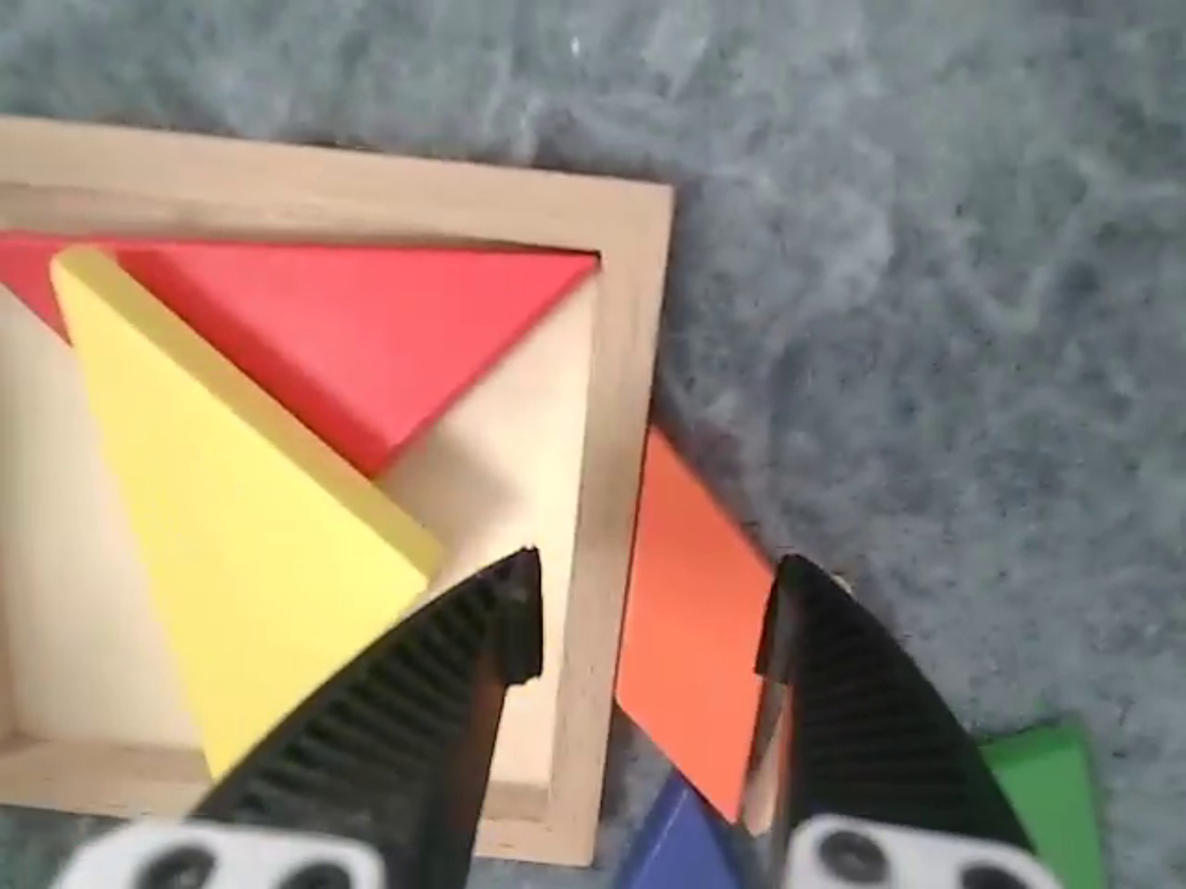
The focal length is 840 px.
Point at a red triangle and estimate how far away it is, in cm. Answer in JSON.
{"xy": [353, 325], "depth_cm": 13.1}
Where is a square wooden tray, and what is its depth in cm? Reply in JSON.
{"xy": [621, 352], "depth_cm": 13.0}
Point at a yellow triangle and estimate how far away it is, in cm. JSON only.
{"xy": [223, 528], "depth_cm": 13.8}
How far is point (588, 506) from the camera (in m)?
0.14
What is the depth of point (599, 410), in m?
0.13
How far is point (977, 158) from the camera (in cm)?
12.9
